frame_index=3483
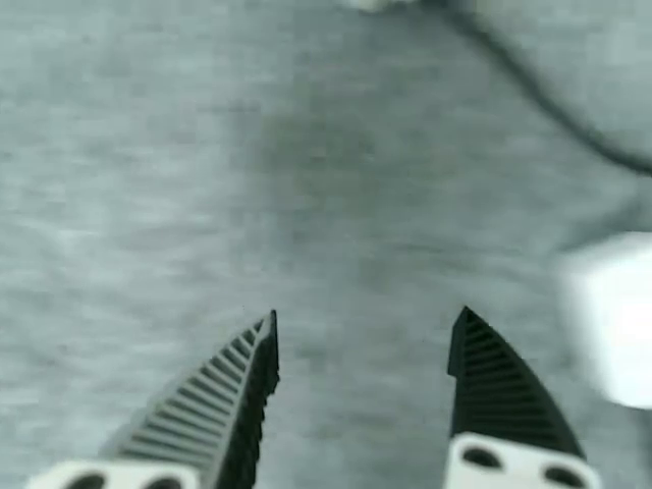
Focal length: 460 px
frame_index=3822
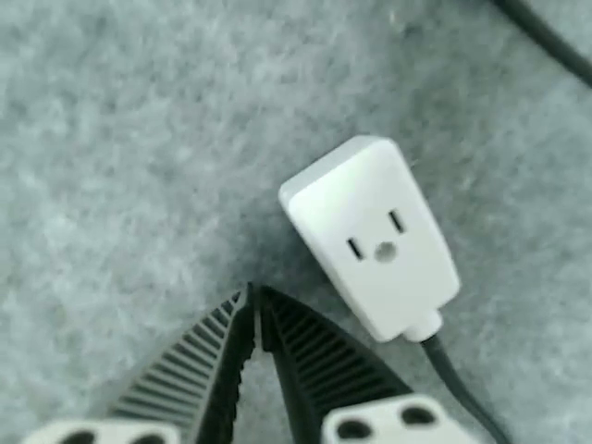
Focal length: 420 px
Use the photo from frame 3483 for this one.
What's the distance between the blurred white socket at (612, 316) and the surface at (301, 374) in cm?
about 10.5 centimetres

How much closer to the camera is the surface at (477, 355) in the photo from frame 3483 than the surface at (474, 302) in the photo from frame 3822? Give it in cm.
3.6 centimetres

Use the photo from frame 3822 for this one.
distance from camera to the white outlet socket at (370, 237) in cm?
about 10.8 centimetres

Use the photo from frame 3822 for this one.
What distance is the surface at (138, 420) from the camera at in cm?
about 7.6 centimetres

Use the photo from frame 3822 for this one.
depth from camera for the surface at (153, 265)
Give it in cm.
about 11.5 centimetres

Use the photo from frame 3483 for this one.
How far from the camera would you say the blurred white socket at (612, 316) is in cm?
about 14.9 centimetres

